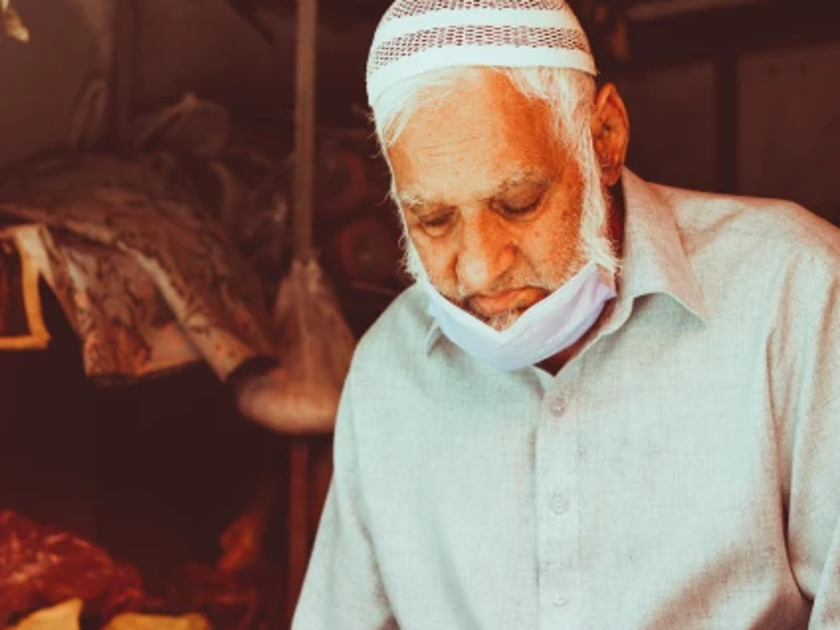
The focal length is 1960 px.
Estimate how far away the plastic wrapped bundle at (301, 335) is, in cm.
390.6
